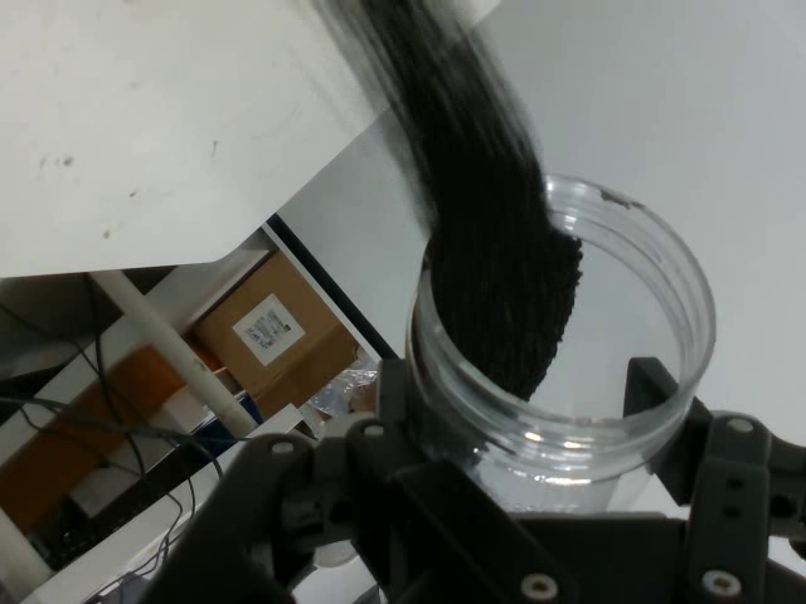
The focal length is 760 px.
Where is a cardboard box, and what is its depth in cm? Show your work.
Location: (275, 334)
Endpoints: (236, 290), (319, 389)
Apparent size = sqrt((319 - 236)**2 + (389 - 290)**2) = 129 px
Actual size ~ 23.5 cm
Distance = focal length * actual size / apparent size = 760 * 23.5 / 129 = 138.4 cm
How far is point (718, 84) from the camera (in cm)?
102.6
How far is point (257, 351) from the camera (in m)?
1.391
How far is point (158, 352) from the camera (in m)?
1.262
